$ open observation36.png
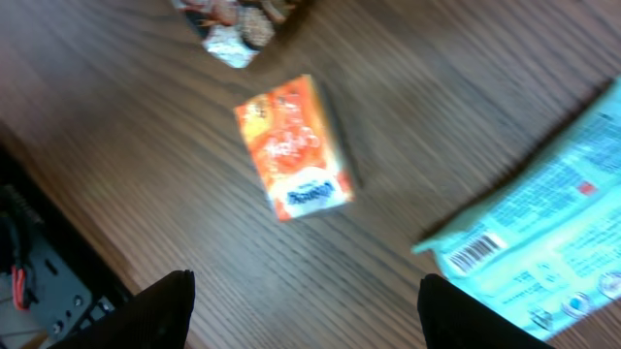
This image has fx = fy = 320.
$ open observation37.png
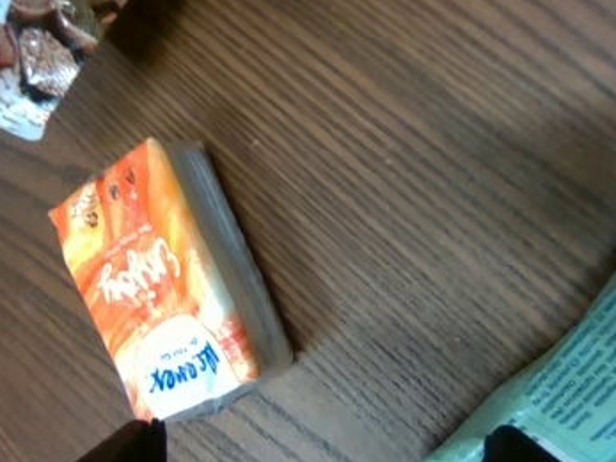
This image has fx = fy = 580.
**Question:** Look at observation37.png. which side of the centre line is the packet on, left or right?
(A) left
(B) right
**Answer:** (A) left

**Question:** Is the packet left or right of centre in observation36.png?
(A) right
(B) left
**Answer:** (A) right

